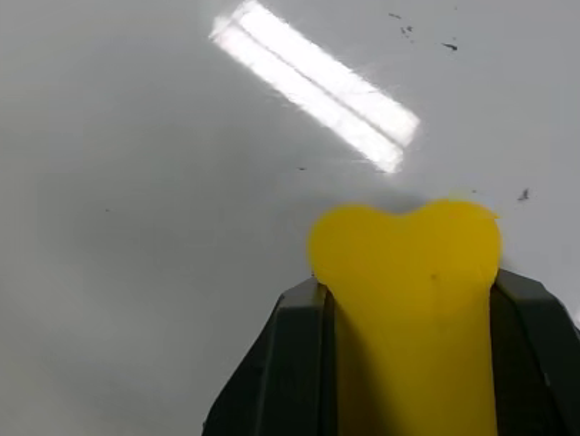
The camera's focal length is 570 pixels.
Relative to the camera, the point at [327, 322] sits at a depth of 8.1 cm.
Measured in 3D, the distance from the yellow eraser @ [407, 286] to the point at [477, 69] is 4.9 cm.
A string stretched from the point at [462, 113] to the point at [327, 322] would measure 5.4 cm.
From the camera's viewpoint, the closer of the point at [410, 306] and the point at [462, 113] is the point at [410, 306].
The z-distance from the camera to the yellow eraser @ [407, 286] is 8.7 cm.
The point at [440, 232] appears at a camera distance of 8.8 cm.
